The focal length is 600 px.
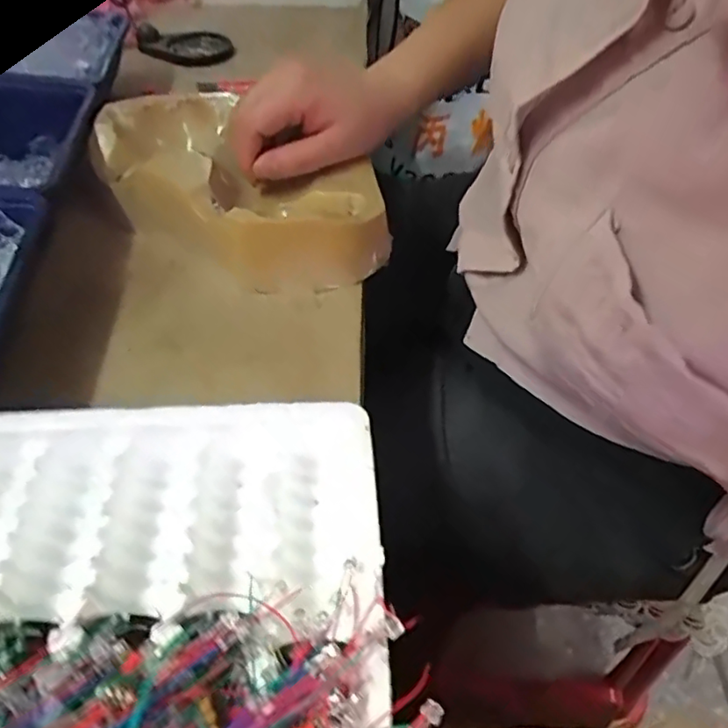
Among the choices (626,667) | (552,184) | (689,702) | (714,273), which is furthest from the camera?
(689,702)

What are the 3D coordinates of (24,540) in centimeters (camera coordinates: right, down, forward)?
(-12.9, 6.7, 23.0)

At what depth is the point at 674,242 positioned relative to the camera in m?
0.188

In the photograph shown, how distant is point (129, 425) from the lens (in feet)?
0.848

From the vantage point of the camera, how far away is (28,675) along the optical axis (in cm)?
18.7

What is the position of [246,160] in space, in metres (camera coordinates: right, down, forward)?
(-0.073, -0.126, 0.374)

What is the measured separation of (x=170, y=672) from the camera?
184mm

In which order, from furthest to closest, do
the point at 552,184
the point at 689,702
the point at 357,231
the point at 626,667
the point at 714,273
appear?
the point at 689,702, the point at 626,667, the point at 357,231, the point at 552,184, the point at 714,273

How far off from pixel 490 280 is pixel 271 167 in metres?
0.154

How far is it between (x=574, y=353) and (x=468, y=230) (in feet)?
0.438

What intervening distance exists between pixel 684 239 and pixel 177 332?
0.260 meters

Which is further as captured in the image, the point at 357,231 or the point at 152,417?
the point at 357,231

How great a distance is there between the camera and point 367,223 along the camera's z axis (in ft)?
1.195

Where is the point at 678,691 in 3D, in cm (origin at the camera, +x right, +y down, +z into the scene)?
(44.8, 46.7, 85.7)

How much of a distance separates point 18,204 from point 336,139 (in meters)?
0.190

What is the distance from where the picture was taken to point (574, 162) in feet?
0.748

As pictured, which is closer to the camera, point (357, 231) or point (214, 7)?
point (357, 231)

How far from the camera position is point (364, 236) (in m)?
0.366

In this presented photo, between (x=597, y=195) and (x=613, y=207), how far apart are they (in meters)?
0.010

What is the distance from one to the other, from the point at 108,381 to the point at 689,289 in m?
0.264

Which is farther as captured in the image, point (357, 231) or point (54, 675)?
point (357, 231)

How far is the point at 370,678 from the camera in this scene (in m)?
0.185

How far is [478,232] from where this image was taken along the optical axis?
0.361 meters
